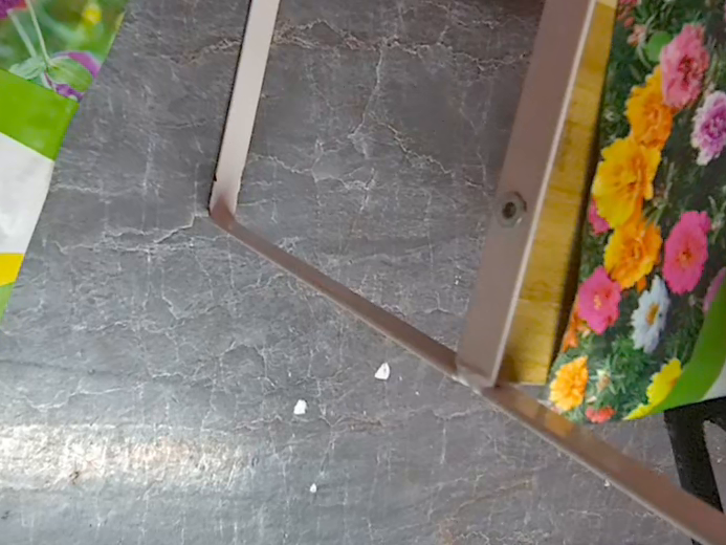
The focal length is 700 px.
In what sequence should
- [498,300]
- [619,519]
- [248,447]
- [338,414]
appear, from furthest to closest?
1. [619,519]
2. [338,414]
3. [248,447]
4. [498,300]

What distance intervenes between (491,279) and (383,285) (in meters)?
0.19

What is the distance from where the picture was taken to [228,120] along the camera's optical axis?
277 millimetres

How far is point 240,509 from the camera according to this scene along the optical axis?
1.112 feet

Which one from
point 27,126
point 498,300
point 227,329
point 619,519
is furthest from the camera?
point 619,519

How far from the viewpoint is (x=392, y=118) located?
0.33m

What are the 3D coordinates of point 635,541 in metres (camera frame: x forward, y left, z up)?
(0.548, -0.183, -0.170)

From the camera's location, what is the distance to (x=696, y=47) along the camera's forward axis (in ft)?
0.54

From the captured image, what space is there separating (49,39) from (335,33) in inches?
4.82

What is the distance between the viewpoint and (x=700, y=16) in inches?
6.45

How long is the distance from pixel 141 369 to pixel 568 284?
188 mm

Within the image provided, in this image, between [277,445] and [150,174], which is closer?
[150,174]

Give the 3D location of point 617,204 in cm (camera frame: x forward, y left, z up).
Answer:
(16.3, -5.4, 1.5)

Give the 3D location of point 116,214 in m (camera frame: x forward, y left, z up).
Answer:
(0.264, 0.097, 0.022)

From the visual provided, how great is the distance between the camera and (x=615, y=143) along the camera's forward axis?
0.16 meters

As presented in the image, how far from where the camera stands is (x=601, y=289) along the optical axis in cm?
16.7

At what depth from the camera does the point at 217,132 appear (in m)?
0.28

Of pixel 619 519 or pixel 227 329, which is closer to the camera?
pixel 227 329

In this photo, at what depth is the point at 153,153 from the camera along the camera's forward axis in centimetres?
26.5

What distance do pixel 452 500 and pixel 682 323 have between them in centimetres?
26.1

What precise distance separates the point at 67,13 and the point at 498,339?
17.5 centimetres

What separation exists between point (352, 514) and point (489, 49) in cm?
23.0
